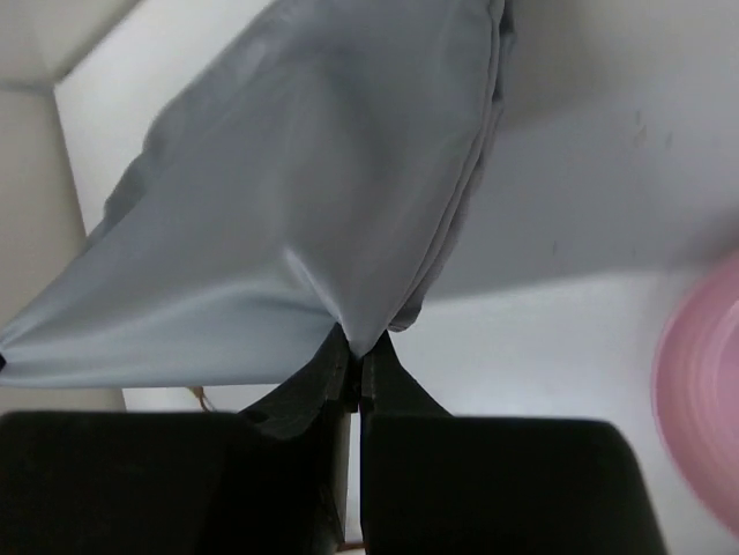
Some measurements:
(1) I want to know how far the plate located at column 699, row 394 is from the camera. Use a full sentence.
Solution: Measured from the camera, the plate located at column 699, row 394 is 25.9 centimeters away.
(2) Judge whether the point at column 431, row 318 lies more than 30 centimeters away from the camera. Yes or no?
Solution: yes
(3) what is distance of the point at column 149, row 17 to the camera
Use a full sentence.
Solution: Relative to the camera, the point at column 149, row 17 sits at a depth of 53.0 centimeters.
(4) Tell me which of the point at column 700, row 446 and the point at column 307, row 412 sits nearer to the lens. Use a full sentence.
Solution: Between the point at column 700, row 446 and the point at column 307, row 412, the one more in the foreground is the point at column 307, row 412.
(5) Need to know the nearer one: the point at column 662, row 369 or the point at column 38, row 43. Use a full sentence.
Solution: The nearer to the camera, of the point at column 662, row 369 and the point at column 38, row 43, is the point at column 662, row 369.
(6) the camera and the point at column 104, row 131 less than 100 centimeters apart? Yes or no?
Solution: yes
(7) Please estimate how far the plate located at column 699, row 394 lies from the point at column 431, row 318. Use a full sentence.
Solution: Taking depth into account, the plate located at column 699, row 394 and the point at column 431, row 318 are 17.9 centimeters apart.
